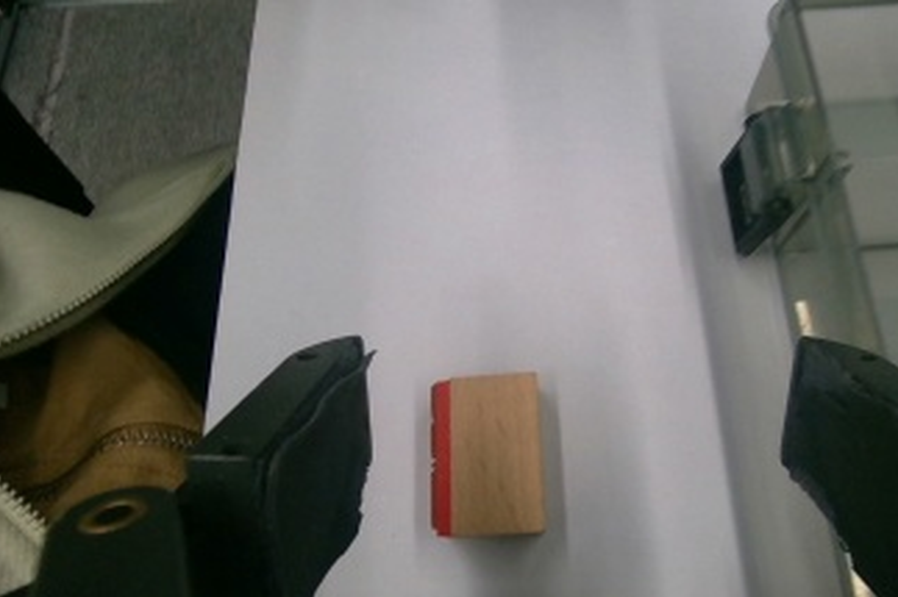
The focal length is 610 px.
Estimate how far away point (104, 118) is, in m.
1.032
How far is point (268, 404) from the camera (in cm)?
7.1
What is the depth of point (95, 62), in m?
1.077
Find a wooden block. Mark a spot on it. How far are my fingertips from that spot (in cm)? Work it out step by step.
Where the fingertips would meet: at (575, 368), depth ~ 11.2 cm
Wooden block: at (490, 478), depth ~ 13.1 cm
Forward = object depth - fingertip depth = 13.1 - 11.2 = 1.9 cm
Right of the fingertips ~ -1.7 cm
Down from the fingertips ~ 2.5 cm
Straight-line distance = sqrt(forward**2 + right**2 + down**2) = sqrt(1.9**2 + (-1.7)**2 + 2.5**2) = 3.6 cm
